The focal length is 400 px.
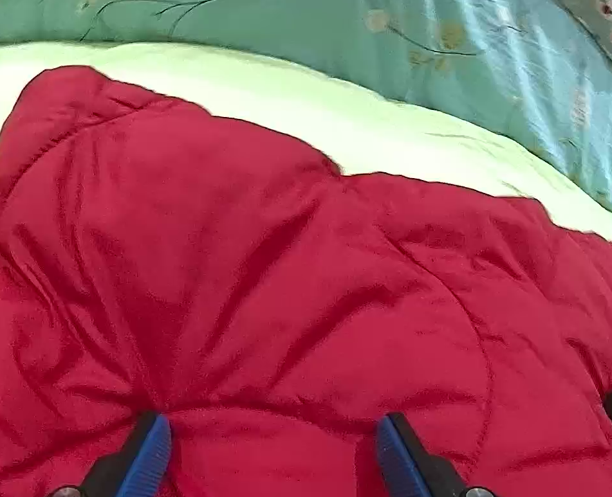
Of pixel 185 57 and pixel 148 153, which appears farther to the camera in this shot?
pixel 185 57

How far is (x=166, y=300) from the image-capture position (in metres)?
0.115

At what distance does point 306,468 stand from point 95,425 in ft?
0.206

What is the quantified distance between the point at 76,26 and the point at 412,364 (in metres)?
0.485

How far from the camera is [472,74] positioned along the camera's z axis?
0.481 metres

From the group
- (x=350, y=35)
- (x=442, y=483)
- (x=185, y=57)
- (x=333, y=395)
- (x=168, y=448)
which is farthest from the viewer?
(x=350, y=35)

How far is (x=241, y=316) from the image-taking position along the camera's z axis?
12.2cm

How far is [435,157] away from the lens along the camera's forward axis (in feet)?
1.460

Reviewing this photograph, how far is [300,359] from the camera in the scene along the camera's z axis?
12.2 centimetres

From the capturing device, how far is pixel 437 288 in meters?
0.157

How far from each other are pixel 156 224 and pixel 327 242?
0.198 feet

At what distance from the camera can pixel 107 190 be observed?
0.121 metres

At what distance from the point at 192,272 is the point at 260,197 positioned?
3.6 centimetres

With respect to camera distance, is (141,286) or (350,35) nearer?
(141,286)

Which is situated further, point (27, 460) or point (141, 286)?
point (141, 286)

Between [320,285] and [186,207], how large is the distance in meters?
0.052

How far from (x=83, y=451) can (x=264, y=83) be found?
397mm

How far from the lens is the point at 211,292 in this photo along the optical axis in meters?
0.121

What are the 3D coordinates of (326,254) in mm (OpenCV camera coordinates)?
(7, 2, 141)

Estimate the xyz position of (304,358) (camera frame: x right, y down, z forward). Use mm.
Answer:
(0, 34, 122)

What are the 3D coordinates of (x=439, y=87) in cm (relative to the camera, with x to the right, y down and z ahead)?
(18.3, -22.5, 49.4)

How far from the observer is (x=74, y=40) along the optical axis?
0.367 meters

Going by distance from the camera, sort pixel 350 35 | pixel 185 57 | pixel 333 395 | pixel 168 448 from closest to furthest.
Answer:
pixel 168 448 < pixel 333 395 < pixel 185 57 < pixel 350 35
